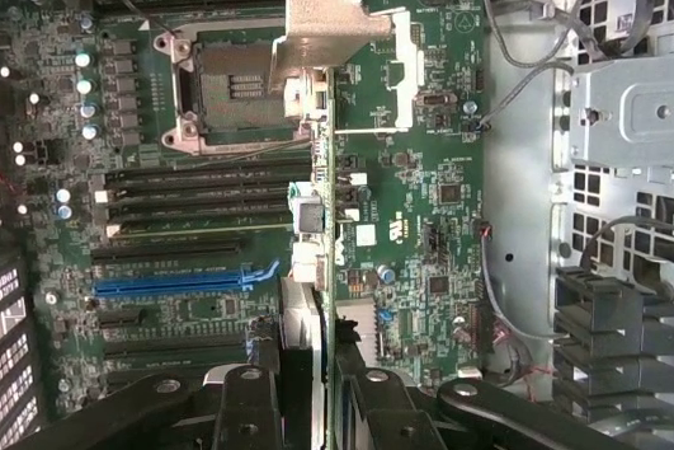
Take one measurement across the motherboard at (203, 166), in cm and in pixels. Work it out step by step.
Physical span ≈ 28.5 cm
Edges: (8, 174), (481, 157)
Apparent span = √((481 - 8)² + (174 - 157)²) = 473 px
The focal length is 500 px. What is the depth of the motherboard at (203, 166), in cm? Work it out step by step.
Distance from the camera = focal length × physical span / apparent span = 500 × 28.5 / 473 = 30.1 cm
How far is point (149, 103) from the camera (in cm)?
29.4
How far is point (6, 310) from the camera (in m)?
0.281
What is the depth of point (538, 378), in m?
0.327
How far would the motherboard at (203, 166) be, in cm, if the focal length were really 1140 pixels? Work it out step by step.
Distance from the camera = focal length × physical span / apparent span = 1140 × 28.5 / 473 = 68.7 cm
